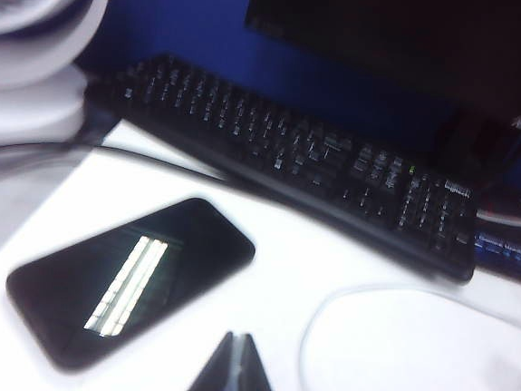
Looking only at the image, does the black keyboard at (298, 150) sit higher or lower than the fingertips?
higher
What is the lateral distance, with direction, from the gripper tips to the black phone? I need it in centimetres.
left 9.8
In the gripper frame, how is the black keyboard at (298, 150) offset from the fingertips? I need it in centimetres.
right 2.8, down 11.7, forward 34.6
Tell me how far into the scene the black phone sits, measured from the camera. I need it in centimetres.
28.8
